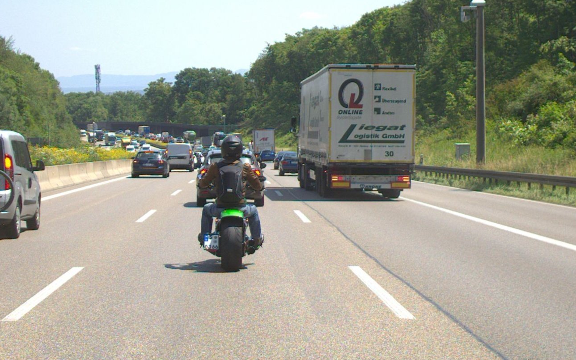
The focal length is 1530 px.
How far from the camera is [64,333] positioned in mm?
12571

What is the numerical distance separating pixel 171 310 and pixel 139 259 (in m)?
6.47

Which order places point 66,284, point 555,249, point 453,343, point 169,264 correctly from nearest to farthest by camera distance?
1. point 453,343
2. point 66,284
3. point 169,264
4. point 555,249

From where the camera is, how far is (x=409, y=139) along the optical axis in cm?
4438

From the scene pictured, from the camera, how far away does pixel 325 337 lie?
40.9 feet

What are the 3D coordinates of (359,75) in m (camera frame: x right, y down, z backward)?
(2.07, -2.99, -44.24)

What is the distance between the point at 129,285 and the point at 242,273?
57.8 inches

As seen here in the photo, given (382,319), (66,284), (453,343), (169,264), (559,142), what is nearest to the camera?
(453,343)

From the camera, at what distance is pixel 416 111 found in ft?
145

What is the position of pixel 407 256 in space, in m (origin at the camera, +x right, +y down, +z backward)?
(1.69, 1.08, -21.79)

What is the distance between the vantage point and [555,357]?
1159cm

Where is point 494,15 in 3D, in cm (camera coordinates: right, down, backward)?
(964, -762, -7159)

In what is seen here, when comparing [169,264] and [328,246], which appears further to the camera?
[328,246]

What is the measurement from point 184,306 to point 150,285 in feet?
7.94

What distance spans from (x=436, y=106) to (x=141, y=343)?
1302 inches

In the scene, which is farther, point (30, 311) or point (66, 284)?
point (66, 284)

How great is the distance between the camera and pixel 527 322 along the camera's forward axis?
13.7 metres

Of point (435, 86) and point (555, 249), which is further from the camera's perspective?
point (435, 86)

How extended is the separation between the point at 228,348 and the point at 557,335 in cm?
295

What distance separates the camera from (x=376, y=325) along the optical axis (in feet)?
43.6

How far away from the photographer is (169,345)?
11850mm

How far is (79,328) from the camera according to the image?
1294 cm

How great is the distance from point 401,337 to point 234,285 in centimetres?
482
